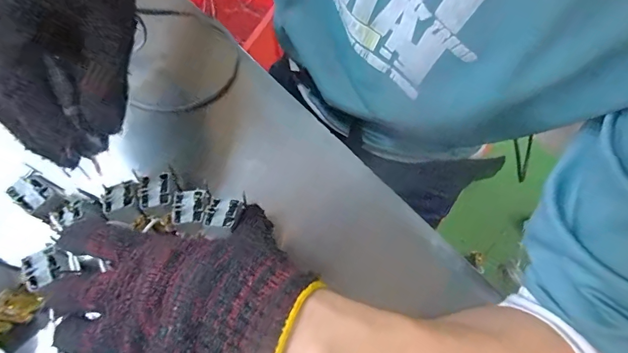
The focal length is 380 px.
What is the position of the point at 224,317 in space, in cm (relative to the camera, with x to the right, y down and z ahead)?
(-4.7, 7.3, 19.9)

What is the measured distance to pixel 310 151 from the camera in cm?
45.3

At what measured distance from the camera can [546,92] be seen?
9.25 inches

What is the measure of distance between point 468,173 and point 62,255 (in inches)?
18.37

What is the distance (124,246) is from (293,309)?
0.387 feet

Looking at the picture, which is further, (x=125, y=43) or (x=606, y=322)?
(x=125, y=43)

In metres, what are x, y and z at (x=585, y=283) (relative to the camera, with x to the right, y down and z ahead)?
(0.165, 0.065, 0.232)

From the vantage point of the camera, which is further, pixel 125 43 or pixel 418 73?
pixel 418 73

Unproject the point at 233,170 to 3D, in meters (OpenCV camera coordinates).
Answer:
(-0.093, -0.007, 0.442)

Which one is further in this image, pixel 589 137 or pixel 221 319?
pixel 589 137

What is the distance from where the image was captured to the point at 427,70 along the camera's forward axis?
281 mm

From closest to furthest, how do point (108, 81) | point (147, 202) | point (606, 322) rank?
1. point (606, 322)
2. point (108, 81)
3. point (147, 202)

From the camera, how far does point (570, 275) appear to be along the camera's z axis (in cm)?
23.9

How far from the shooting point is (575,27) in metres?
0.193

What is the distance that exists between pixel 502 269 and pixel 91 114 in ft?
2.998

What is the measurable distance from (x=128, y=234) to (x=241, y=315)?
9.8 centimetres

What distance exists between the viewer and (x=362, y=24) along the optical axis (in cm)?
29.8

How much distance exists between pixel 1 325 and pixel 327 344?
0.259m

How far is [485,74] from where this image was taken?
251 mm

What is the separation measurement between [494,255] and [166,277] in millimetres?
904

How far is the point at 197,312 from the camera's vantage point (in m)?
0.203

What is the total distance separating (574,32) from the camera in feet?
0.641

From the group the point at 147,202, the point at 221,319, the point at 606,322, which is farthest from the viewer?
the point at 147,202
